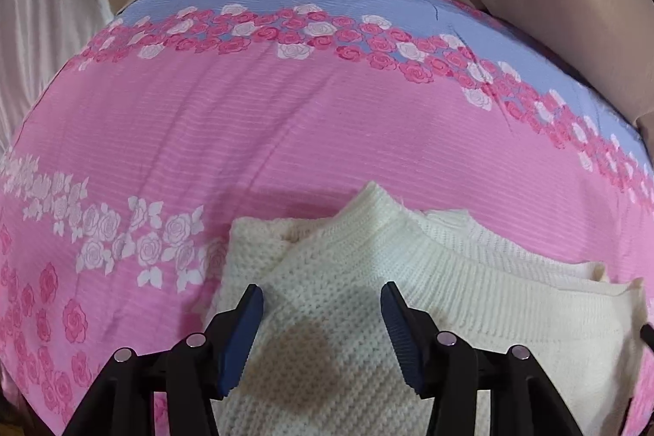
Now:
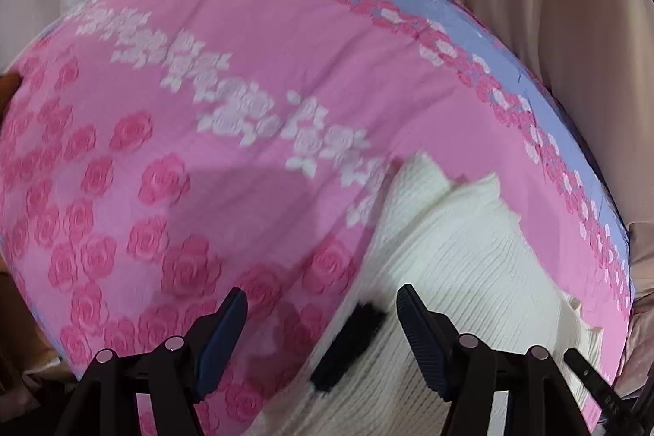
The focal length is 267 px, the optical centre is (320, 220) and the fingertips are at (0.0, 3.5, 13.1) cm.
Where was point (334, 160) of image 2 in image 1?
[175, 258]
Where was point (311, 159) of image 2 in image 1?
[156, 266]
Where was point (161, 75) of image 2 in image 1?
[51, 222]
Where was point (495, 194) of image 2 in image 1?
[389, 210]
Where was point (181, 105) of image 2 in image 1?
[67, 247]
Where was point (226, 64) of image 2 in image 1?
[85, 192]
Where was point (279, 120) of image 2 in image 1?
[123, 238]
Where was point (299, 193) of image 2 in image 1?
[152, 306]
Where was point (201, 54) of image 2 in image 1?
[71, 188]
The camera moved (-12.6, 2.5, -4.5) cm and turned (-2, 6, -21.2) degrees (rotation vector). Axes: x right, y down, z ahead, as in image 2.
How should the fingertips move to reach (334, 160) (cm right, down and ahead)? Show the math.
Match in image 1: (175, 258)
Lens distortion: too large to triangulate
Estimated depth ≈ 19.4 cm
Right of the camera = (x - centre x) · depth / focal length = (334 - 320) · 19.4 / 267 = 1.0 cm
Down from the camera = (y - centre y) · depth / focal length = (160 - 220) · 19.4 / 267 = -4.4 cm
From the fingertips = (right, down, depth) - fingertips = (1.0, -4.4, 19.4) - (0.0, 3.5, 13.1) = (1.0, -7.9, 6.3) cm
Between the fingers? no
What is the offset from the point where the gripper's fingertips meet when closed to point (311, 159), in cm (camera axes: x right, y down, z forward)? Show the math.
Match in image 1: (156, 266)
Lens distortion: too large to triangulate
Estimated depth ≈ 19.0 cm
Right of the camera = (x - centre x) · depth / focal length = (311 - 320) · 19.0 / 267 = -0.6 cm
Down from the camera = (y - centre y) · depth / focal length = (159 - 220) · 19.0 / 267 = -4.3 cm
From the fingertips = (right, down, depth) - fingertips = (-0.6, -4.3, 19.0) - (0.0, 3.5, 13.1) = (-0.6, -7.8, 5.9) cm
Between the fingers? no
